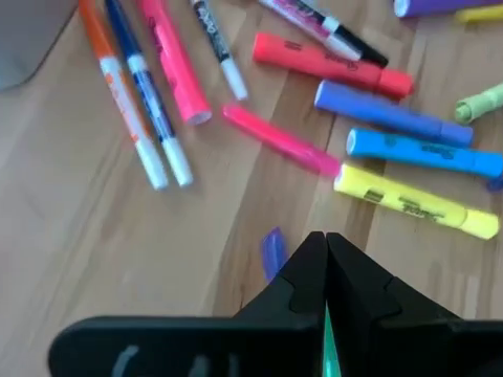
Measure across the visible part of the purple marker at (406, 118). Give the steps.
Actual span: about 11.8 cm
Edge pixels: (318, 92), (471, 138)
Span in pixels = sqrt((471 - 318)^2 + (138 - 92)^2) = 160 px
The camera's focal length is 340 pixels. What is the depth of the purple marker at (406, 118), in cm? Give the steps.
Depth = focal length * actual span / span in pixels = 340 * 11.8 / 160 = 25.1 cm
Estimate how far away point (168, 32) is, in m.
0.219
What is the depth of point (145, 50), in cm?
22.8
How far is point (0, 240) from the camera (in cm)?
18.4
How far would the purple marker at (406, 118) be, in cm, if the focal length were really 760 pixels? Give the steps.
Depth = focal length * actual span / span in pixels = 760 * 11.8 / 160 = 56.0 cm
